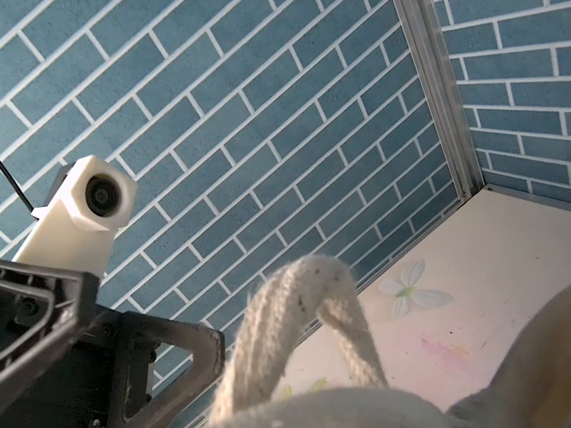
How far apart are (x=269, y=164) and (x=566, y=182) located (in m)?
0.43

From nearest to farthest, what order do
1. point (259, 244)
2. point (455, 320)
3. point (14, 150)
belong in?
point (14, 150)
point (455, 320)
point (259, 244)

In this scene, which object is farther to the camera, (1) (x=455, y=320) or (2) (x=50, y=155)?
(1) (x=455, y=320)

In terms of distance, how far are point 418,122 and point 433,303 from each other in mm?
290

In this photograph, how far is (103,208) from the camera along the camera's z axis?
164mm

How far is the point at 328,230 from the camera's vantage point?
0.66 m

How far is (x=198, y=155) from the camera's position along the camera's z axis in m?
0.52

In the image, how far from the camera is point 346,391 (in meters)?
0.08

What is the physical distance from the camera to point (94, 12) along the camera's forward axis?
1.377 feet

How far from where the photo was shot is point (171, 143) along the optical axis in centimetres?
49.8

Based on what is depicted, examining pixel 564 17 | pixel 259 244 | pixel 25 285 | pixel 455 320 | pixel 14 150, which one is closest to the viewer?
pixel 25 285

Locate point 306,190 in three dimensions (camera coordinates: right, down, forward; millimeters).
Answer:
(31, -33, 618)

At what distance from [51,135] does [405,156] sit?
571 millimetres

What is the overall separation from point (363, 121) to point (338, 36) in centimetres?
12.8

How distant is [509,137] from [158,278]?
0.59 metres

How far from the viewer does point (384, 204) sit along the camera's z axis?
2.286 ft

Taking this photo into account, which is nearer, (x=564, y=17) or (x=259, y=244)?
(x=564, y=17)

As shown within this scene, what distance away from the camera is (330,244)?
67.1 cm

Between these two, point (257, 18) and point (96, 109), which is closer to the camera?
point (96, 109)

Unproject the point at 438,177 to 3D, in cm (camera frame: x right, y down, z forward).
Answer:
(27.5, -5.8, 73.2)

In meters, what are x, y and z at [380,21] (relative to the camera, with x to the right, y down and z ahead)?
(0.133, -0.264, 0.593)

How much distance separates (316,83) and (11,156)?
1.443 feet

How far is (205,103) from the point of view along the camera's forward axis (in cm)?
50.7
